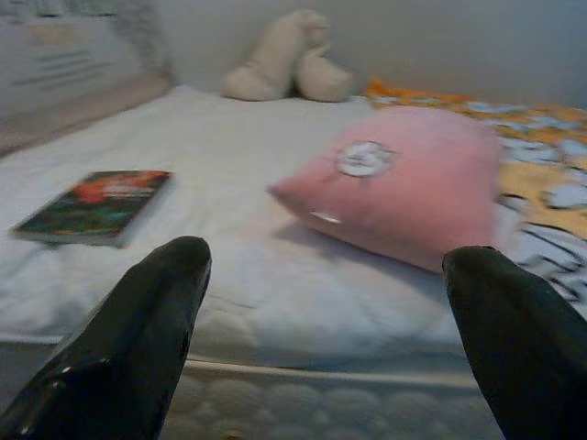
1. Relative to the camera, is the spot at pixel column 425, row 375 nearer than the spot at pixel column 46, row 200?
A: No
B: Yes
B
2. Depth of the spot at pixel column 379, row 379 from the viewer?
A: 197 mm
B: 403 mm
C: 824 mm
B
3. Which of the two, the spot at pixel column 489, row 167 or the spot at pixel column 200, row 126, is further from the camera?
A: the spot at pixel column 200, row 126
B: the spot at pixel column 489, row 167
A
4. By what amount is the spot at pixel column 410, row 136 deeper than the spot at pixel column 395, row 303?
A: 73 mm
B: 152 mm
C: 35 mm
A
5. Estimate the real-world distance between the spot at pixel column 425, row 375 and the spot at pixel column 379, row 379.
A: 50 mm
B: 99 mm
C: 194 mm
A
